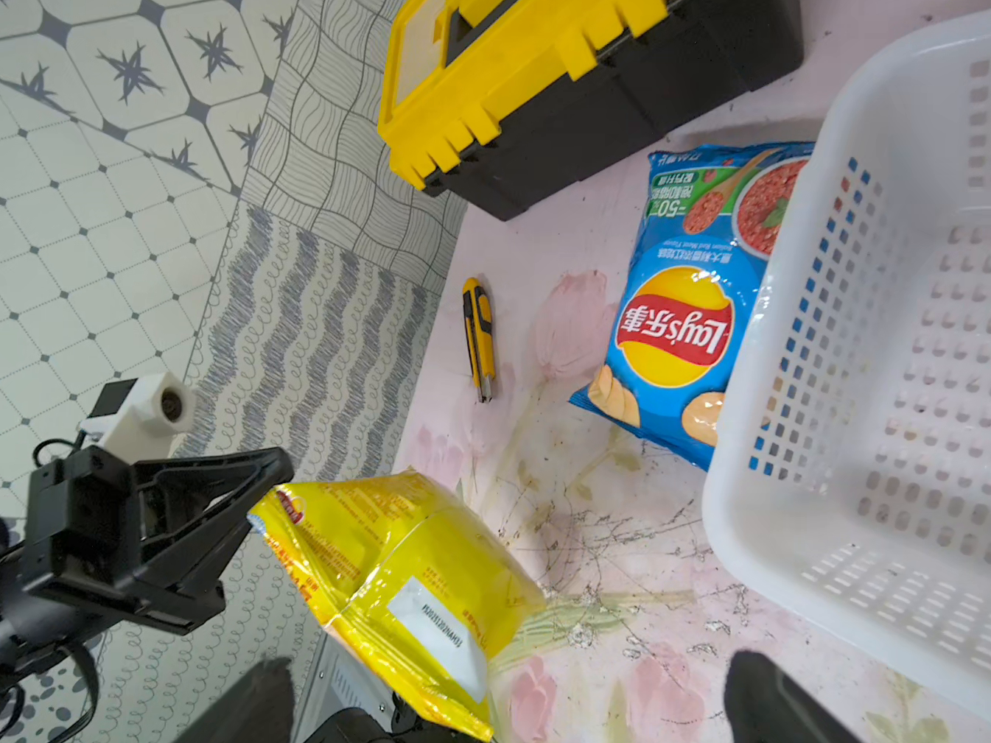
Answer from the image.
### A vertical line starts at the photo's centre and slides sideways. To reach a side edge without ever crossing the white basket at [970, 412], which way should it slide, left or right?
Left

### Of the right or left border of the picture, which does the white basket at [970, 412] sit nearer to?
Right

